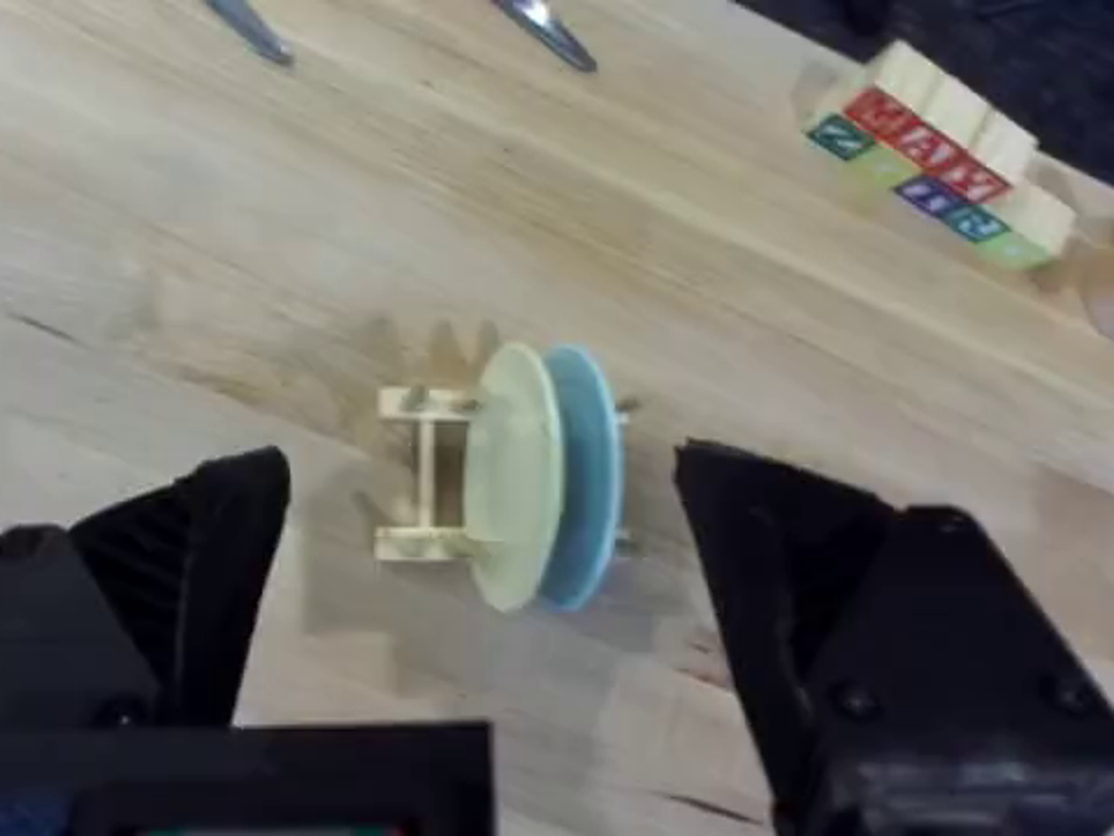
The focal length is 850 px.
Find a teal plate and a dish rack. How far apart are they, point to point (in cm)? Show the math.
Teal plate: pixel (581, 474), depth ≈ 34.2 cm
Dish rack: pixel (430, 484), depth ≈ 41.7 cm
Gap across the image ≈ 6.6 cm
Depth gap = 41.7 − 34.2 = 7.5 cm
Distance = √(gap across the image² + depth gap²) = √(6.6² + 7.5²) = 10.0 cm
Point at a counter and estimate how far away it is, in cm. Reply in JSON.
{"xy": [1, 233], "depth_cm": 40.5}
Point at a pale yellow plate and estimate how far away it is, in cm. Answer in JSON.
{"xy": [516, 474], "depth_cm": 35.6}
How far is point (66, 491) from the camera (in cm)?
39.8
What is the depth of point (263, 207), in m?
0.427
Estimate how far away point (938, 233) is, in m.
0.492
